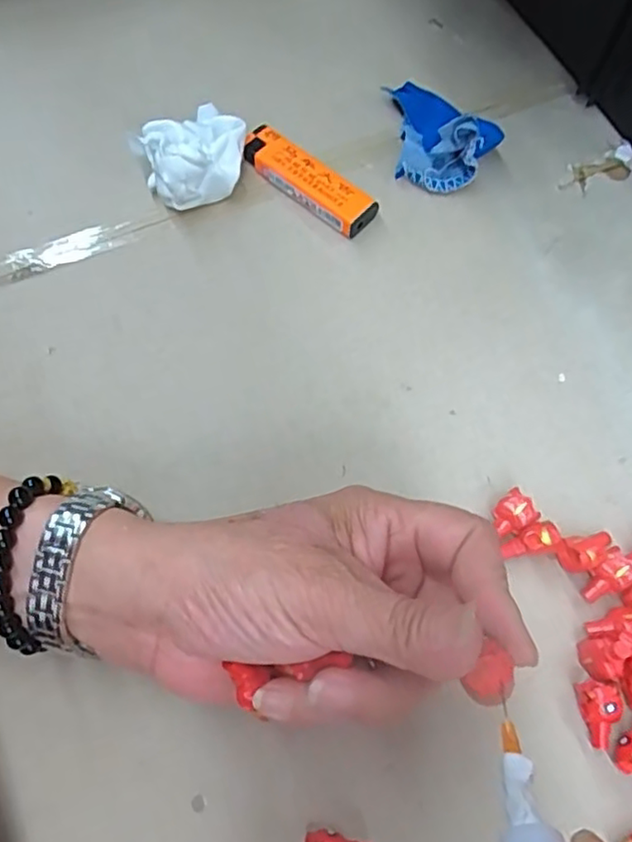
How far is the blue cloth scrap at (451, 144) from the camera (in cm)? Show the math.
Endpoints: (384, 89), (497, 146)
True size ≈ 6.8 cm
Size in the image = √((497 − 384)² + (146 − 89)²) = 127 px
Focal length ≈ 640 px
Depth = focal length × true size / size in the image = 640 × 6.8 / 127 = 34.3 cm
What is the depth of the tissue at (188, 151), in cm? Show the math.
Endpoints: (130, 145), (244, 145)
True size ≈ 5.9 cm
Size in the image = 244 − 130 = 114 px
Depth = focal length × true size / size in the image = 640 × 5.9 / 114 = 33.1 cm
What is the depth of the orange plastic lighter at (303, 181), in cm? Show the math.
Endpoints: (246, 136), (370, 223)
True size ≈ 8.0 cm
Size in the image = √((370 − 246)² + (223 − 136)²) = 151 px
Depth = focal length × true size / size in the image = 640 × 8.0 / 151 = 33.9 cm
